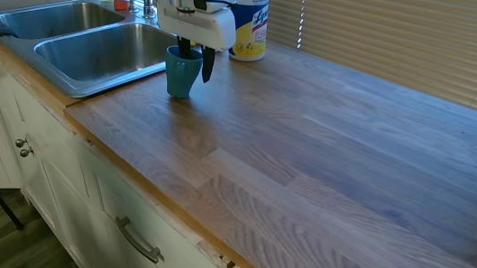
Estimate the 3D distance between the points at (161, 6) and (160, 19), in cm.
3.1
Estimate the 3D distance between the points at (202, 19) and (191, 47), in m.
0.109
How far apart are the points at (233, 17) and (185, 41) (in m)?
0.141
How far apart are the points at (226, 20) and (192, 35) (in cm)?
9.7
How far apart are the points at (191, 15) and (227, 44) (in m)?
0.097
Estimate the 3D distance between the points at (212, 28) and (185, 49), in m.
0.119
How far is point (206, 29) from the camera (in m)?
0.681
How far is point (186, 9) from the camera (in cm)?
68.0
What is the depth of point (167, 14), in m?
0.747
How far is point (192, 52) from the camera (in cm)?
78.8
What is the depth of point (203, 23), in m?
0.684
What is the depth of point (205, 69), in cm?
75.4
